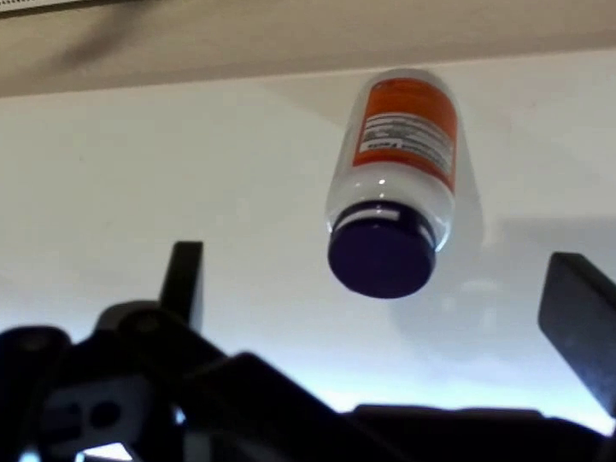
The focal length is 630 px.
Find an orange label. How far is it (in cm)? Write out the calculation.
Location: (410, 119)
Endpoints: (363, 117), (455, 140)
Apparent size = sqrt((455 - 363)**2 + (140 - 117)**2) = 95 px
Physical size ~ 3.9 cm
Distance = focal length * physical size / apparent size = 630 * 3.9 / 95 = 25.9 cm
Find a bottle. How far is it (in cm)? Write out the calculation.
Location: (390, 191)
Endpoints: (334, 173), (454, 193)
Apparent size = sqrt((454 - 334)**2 + (193 - 173)**2) = 122 px
Physical size ~ 4.6 cm
Distance = focal length * physical size / apparent size = 630 * 4.6 / 122 = 23.8 cm
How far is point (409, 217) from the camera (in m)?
0.22
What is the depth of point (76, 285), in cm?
47.5
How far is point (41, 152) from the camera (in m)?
0.39
